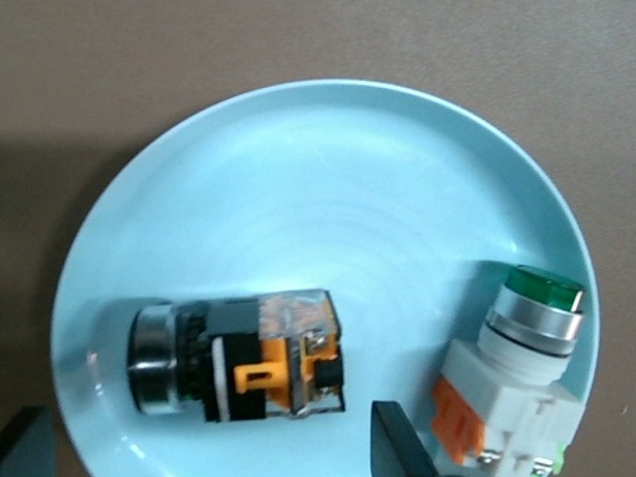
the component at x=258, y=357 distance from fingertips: 2.2 centimetres.
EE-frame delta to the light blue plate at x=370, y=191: 5.2 centimetres right, then 6.7 centimetres up, then 2.8 centimetres forward.
